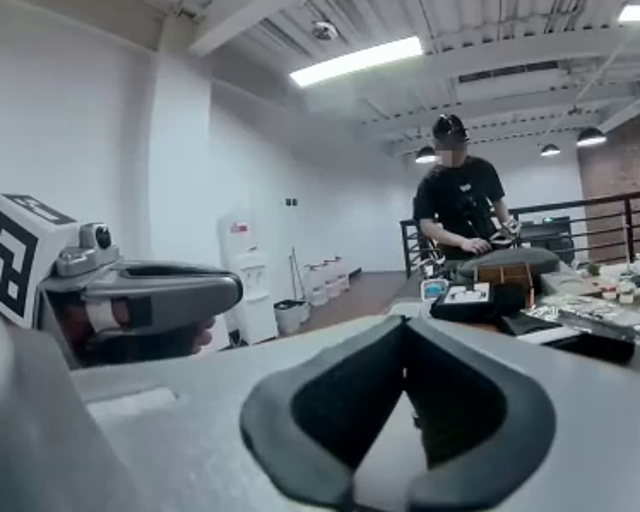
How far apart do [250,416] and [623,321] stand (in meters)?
0.56

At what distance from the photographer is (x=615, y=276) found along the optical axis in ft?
5.24

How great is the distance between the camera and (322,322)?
117.53 inches

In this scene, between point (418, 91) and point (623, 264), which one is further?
point (418, 91)

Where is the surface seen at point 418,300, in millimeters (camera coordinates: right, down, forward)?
(367, 183, 959)

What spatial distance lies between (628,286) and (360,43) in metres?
3.69

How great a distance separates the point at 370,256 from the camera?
5.06 metres

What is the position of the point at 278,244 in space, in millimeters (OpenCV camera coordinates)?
(-508, -138, 3255)

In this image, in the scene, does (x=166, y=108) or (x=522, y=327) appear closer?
(x=522, y=327)

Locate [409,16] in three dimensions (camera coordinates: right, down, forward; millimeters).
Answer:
(691, -2200, 1638)

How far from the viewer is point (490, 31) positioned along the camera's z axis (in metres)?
1.63

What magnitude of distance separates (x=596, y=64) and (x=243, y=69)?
4549 millimetres

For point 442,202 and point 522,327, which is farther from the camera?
point 442,202

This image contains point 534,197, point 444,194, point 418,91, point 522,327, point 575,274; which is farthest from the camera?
point 534,197

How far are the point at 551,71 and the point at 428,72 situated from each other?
5.297 ft

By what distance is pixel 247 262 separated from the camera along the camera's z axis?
2534 millimetres

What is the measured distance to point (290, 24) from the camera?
6.296ft

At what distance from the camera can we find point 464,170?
45.33 inches

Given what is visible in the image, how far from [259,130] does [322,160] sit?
1218mm

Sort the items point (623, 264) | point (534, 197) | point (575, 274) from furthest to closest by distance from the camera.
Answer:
point (534, 197) → point (623, 264) → point (575, 274)

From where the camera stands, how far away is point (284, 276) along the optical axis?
3.35 m

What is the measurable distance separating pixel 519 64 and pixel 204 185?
3455 mm

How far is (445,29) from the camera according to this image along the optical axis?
174.9 cm
